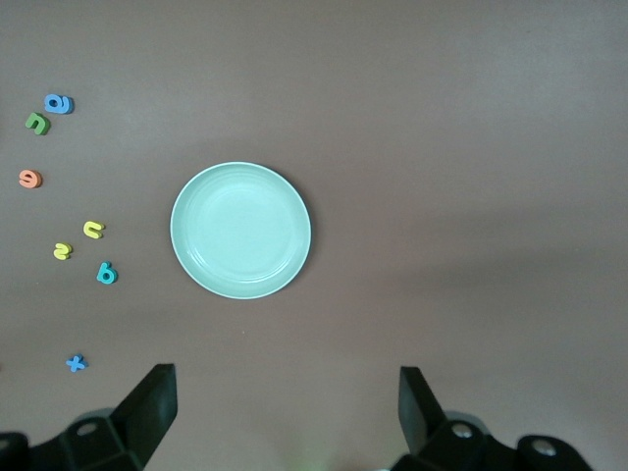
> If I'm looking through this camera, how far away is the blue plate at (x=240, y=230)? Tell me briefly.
From where the picture was taken, the blue plate at (x=240, y=230) is about 55.6 cm away.
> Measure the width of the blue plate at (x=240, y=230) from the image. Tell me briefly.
Edge to edge, the blue plate at (x=240, y=230) spans 19.8 cm.
